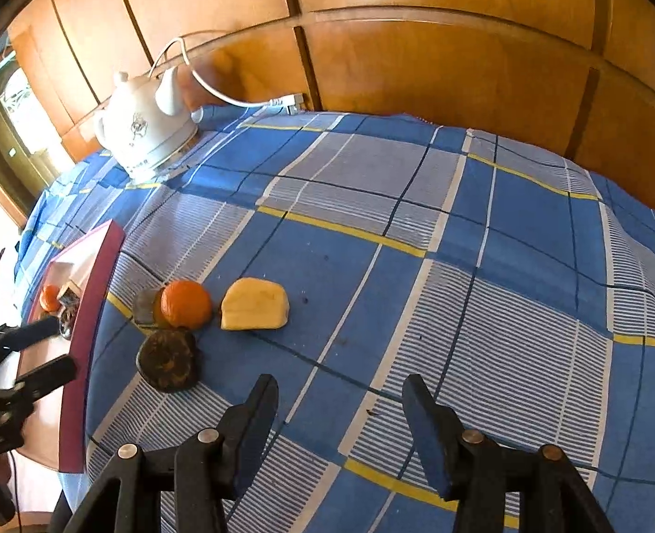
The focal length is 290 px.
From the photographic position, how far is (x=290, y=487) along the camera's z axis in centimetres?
13.2

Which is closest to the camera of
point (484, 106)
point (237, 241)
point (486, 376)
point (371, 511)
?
point (371, 511)

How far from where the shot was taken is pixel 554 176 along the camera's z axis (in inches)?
9.59

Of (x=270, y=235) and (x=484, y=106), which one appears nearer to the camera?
(x=270, y=235)

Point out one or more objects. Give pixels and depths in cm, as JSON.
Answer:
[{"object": "white kettle", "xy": [147, 122], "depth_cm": 33.5}, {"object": "dark round fruit", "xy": [167, 359], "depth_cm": 16.9}]

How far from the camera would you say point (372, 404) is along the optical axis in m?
0.156

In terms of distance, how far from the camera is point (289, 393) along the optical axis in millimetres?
169

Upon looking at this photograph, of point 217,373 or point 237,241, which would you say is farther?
point 237,241

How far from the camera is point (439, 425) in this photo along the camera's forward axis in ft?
0.244

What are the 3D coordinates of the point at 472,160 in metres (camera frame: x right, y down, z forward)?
(0.155, -0.121, 0.271)

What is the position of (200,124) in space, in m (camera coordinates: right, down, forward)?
(-0.255, -0.293, 0.488)

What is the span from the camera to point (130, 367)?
194 mm

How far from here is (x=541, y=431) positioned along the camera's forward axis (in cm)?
12.0

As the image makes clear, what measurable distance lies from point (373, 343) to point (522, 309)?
113 mm

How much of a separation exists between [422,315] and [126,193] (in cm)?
48.5

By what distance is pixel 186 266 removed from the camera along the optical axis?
253 millimetres

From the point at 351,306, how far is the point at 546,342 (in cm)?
14.7

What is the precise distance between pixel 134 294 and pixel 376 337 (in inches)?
8.86
